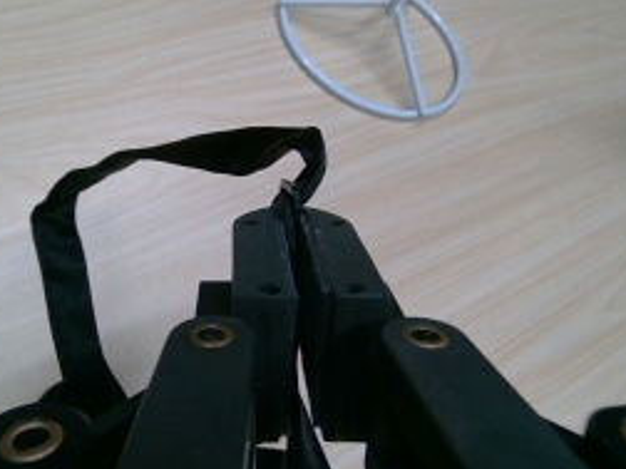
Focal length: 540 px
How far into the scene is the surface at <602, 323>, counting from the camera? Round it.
Around 13 inches.
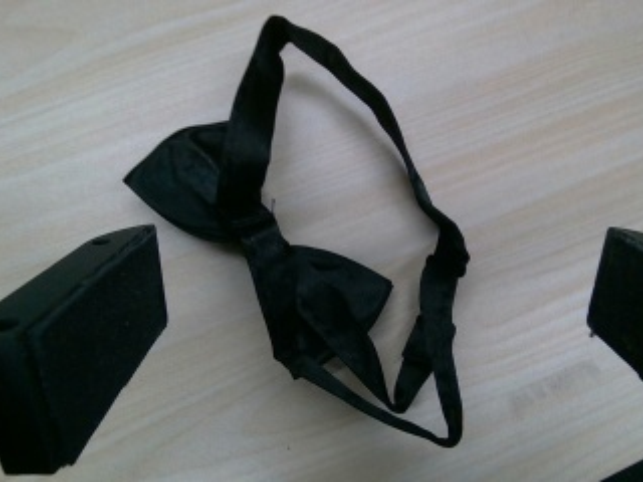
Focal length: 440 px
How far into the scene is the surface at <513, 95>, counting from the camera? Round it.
Around 7 inches.
